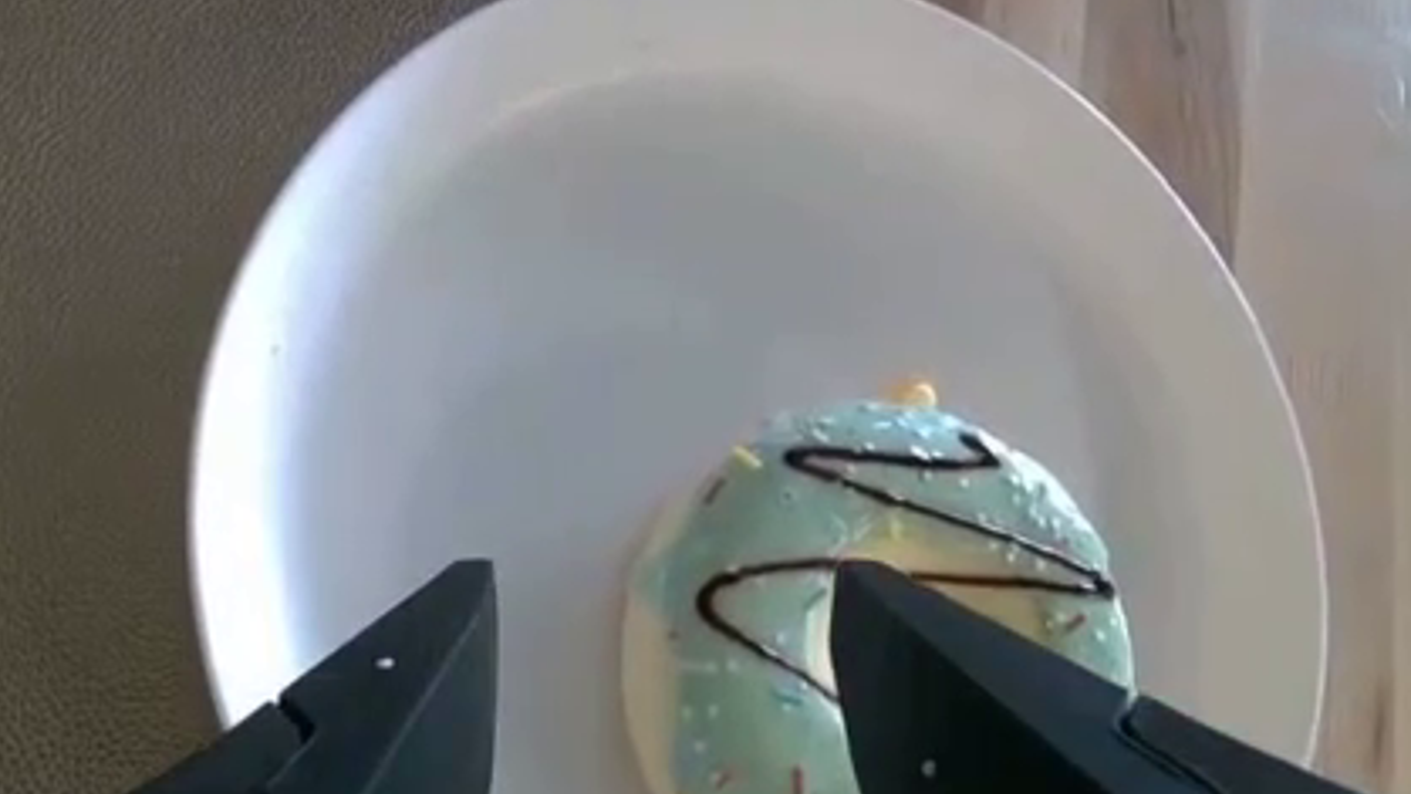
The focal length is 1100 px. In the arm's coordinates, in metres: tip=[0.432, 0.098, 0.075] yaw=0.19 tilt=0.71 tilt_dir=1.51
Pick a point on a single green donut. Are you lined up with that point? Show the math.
Single green donut: at (757, 745)
Spot straight below the gripper: (555, 668)
Error right in the image: about 0.023 m
Error up in the image: about -0.013 m
Image right, in the arm's axes = (cos(yaw), sin(yaw)) = (cos(0.19), sin(0.19)) = (0.982, 0.189)
Image up, in the arm's axes = (-sin(yaw), cos(yaw)) = (-0.189, 0.982)
Move = error right * image right + error up * image up = 0.023 * (0.982, 0.189) + (-0.013) * (-0.189, 0.982) = (0.025, -0.008) m
New position = tip + move = (0.432, 0.098) + (0.025, -0.008) = (0.457, 0.090) m
Distance to move = sqrt(0.025^2 + (-0.008)^2) = 0.026 m
Lined up (within 0.02 m)? 0.026 >= 0.02, so no
